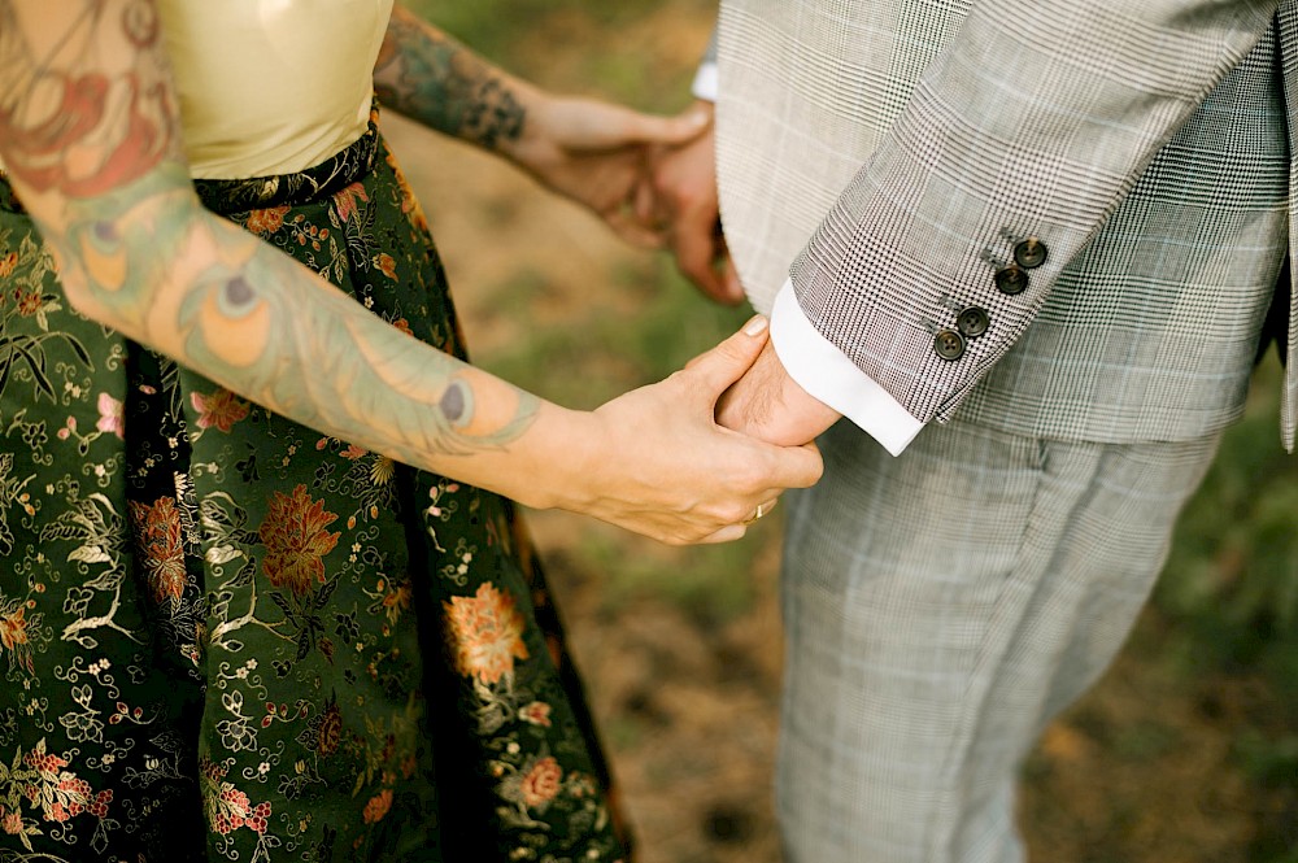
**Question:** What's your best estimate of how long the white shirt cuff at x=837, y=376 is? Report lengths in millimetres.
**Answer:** 103 millimetres

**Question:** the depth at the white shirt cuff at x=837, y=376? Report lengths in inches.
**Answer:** 35.6 inches

